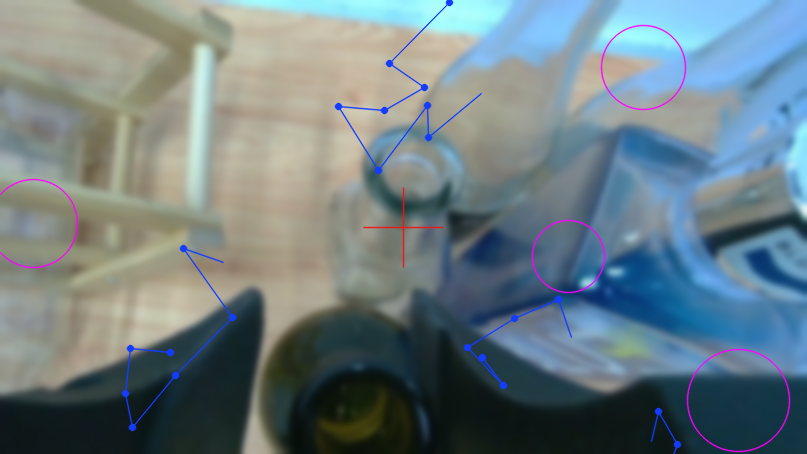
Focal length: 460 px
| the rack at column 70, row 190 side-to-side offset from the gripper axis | left 10.6 centimetres |
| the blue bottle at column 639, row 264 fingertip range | 8.6 centimetres |
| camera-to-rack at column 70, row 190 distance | 17.8 centimetres |
